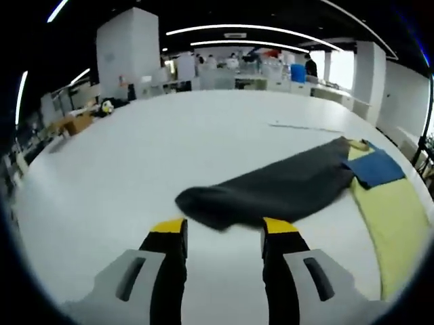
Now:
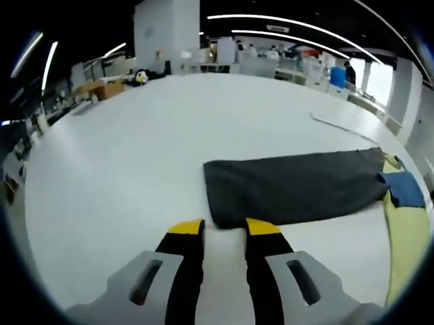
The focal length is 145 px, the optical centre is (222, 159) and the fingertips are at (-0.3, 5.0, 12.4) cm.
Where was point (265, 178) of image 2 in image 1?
[229, 196]
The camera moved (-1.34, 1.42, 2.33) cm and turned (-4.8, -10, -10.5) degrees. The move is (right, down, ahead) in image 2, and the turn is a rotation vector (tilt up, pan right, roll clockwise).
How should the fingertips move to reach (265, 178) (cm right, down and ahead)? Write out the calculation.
Same point in image 1: (229, 196)
Lens distortion: too large to triangulate
Depth by eye ~ 15.9 cm
Right of the camera ~ 4.9 cm
Down from the camera ~ 2.2 cm
Offset = (right, down, depth) - fingertips = (4.9, 2.2, 15.9) - (-0.3, 5.0, 12.4) = (5.2, -2.8, 3.5) cm
Between the fingers? no
